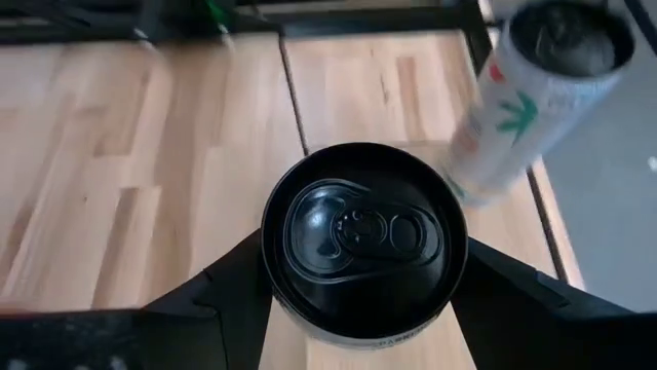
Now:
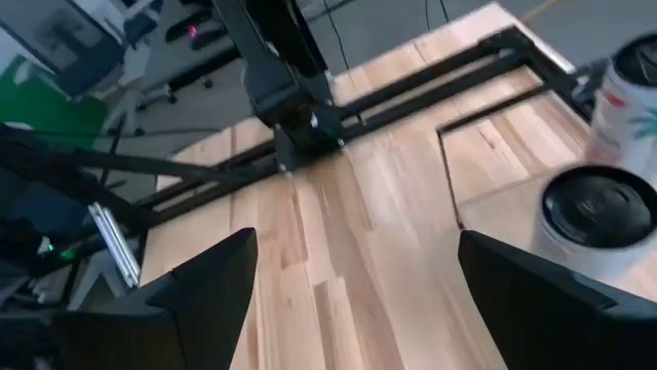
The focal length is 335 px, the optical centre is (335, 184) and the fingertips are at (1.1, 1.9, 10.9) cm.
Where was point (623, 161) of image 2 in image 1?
[477, 155]
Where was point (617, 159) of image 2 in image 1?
[473, 150]
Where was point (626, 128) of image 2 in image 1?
[494, 113]
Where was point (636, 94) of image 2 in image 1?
[518, 68]
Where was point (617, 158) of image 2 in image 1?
[473, 148]
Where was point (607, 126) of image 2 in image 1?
[478, 104]
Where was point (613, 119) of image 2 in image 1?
[486, 97]
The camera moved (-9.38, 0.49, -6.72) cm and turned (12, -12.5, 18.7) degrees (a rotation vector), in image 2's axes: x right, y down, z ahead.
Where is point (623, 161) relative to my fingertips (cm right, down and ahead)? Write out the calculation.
In image 1: (477, 155)
Lens distortion: small
Without the rotation = (477, 155) rotated by (-12, 12.5, -18.7) degrees = (562, 163)
Parallax in x = 562 - 623 = -61 px
Pixels from centre = 562 - 335 = 227 px
Depth = (focal length · move right - pixels from centre · move ahead) / parallax = (335 · (-9.38) - 227 · (-6.72)) / (-61) = (-3142.3 - (-1525.44)) / (-61) = -1616.86 / (-61) = 26.5 cm
Right of the camera ≈ 23.1 cm
Down from the camera ≈ -1.8 cm
Offset = (right, down, depth) - fingertips = (23.1, -1.8, 26.5) - (1.1, 1.9, 10.9) = (22.0, -3.7, 15.6) cm
If I closed now, would that point be between the fingertips? no
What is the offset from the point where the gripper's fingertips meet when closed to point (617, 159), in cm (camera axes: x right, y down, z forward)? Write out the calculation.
In image 1: (473, 150)
Lens distortion: small
Without the rotation = (473, 150) rotated by (-12, 12.5, -18.7) degrees = (555, 160)
Parallax in x = 555 - 617 = -62 px
Pixels from centre = 555 - 335 = 220 px
Depth = (focal length · move right - pixels from centre · move ahead) / parallax = (335 · (-9.38) - 220 · (-6.72)) / (-62) = (-3142.3 - (-1478.4)) / (-62) = -1663.9 / (-62) = 26.8 cm
Right of the camera ≈ 22.8 cm
Down from the camera ≈ -2.0 cm
Offset = (right, down, depth) - fingertips = (22.8, -2.0, 26.8) - (1.1, 1.9, 10.9) = (21.7, -3.9, 15.9) cm
If I closed now, would that point be between the fingertips? no
